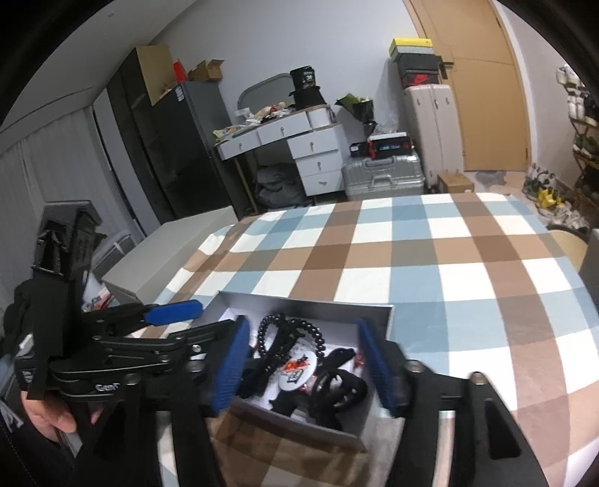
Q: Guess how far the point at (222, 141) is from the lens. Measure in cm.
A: It's about 160.1 centimetres away.
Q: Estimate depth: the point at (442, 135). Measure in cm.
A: 107.5 centimetres.
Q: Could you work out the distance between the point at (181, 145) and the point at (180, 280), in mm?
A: It's about 1840 millimetres.
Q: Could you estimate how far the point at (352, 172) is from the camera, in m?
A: I'd say 1.248 metres.
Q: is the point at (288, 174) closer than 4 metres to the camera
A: Yes.
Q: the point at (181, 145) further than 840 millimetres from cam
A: Yes.
